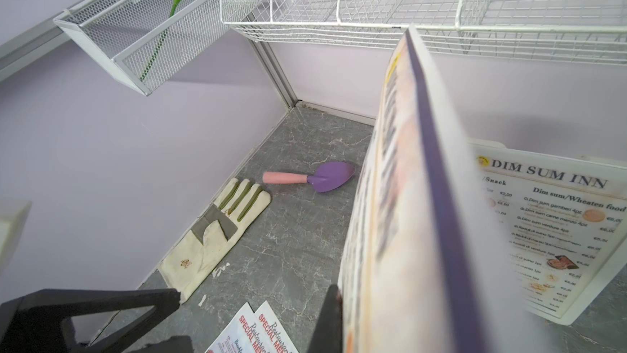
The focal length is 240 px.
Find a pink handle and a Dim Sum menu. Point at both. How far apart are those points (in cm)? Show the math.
Pink handle: at (271, 176), depth ≈ 54.6 cm
Dim Sum menu: at (566, 212), depth ≈ 21.7 cm
Difference in the image plane ≈ 35.7 cm
Depth difference = 54.6 - 21.7 = 32.9 cm
Distance = √(difference in the image plane² + depth difference²) = √(35.7² + 32.9²) = 48.5 cm
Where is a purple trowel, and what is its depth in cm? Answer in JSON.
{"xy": [333, 173], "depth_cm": 53.0}
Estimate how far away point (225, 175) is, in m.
0.656
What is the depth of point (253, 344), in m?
0.385
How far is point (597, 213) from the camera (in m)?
0.204
